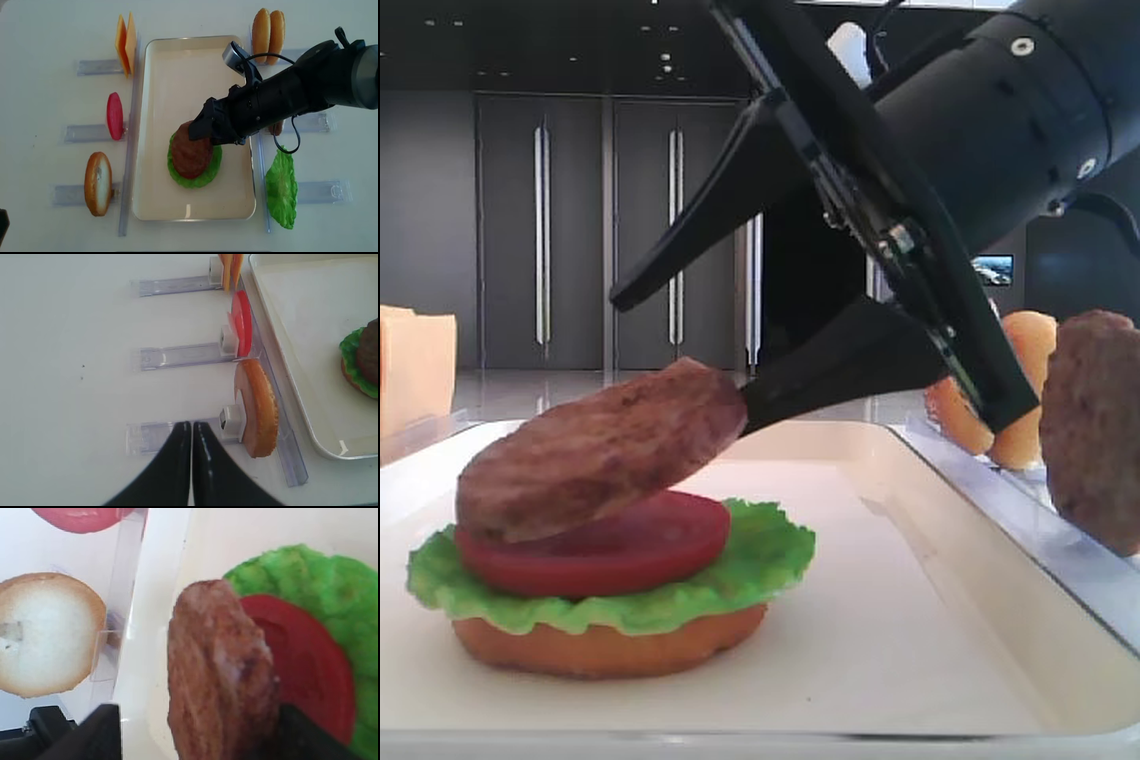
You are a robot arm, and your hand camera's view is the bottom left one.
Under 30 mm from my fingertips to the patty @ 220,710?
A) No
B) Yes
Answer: B) Yes
